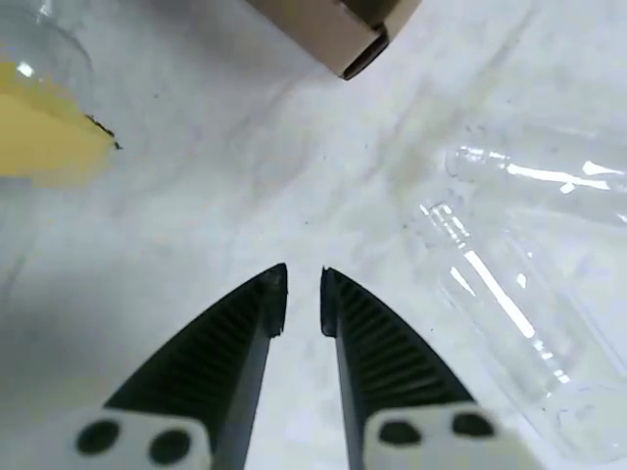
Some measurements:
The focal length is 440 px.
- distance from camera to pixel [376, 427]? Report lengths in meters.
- 0.076 m
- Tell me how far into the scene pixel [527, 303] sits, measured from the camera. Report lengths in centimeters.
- 19.1 cm
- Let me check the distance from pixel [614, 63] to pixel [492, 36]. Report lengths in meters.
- 0.057 m
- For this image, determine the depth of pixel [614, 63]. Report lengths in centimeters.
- 18.6 cm
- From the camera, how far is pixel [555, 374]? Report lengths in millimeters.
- 197 mm
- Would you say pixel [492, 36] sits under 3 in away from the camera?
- no
